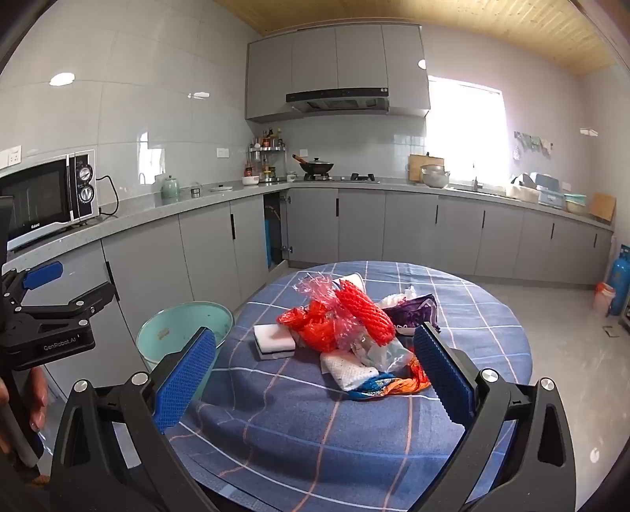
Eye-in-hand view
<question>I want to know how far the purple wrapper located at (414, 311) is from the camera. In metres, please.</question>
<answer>Approximately 0.296 meters.</answer>
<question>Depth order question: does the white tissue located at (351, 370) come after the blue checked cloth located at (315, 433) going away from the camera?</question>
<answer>Yes.</answer>
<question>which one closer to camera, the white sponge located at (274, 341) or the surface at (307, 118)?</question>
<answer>The white sponge located at (274, 341).</answer>
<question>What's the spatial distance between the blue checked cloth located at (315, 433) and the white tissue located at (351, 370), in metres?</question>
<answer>Approximately 0.088 meters.</answer>
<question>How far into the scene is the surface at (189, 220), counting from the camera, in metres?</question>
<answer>Approximately 1.001 meters.</answer>
